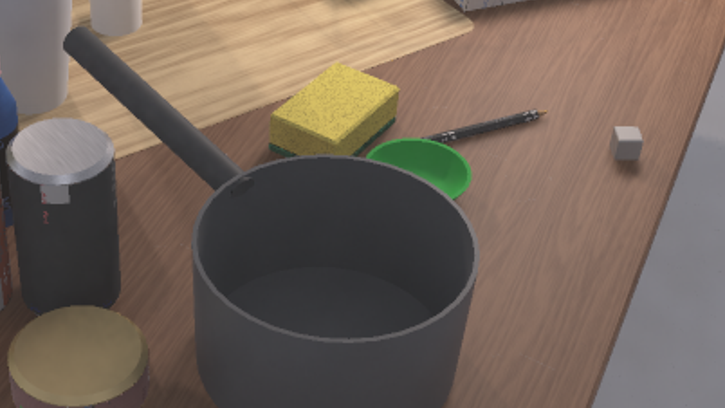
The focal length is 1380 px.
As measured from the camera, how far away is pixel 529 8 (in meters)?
1.228

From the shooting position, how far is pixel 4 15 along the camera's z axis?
98.9 centimetres

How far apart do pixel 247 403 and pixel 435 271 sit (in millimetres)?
160

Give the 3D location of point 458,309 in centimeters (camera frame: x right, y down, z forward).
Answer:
(5.4, 6.0, 79.3)

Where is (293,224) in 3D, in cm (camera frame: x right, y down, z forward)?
(-4.6, 1.4, 91.2)

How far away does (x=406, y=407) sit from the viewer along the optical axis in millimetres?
811

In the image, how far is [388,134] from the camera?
1070mm

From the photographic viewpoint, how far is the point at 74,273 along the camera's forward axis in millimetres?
852

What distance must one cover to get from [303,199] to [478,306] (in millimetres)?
137

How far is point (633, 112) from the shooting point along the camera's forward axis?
1115 millimetres

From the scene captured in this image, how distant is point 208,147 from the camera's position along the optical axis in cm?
87.5

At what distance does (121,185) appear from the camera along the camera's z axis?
998mm

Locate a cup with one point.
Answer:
[26, 17]
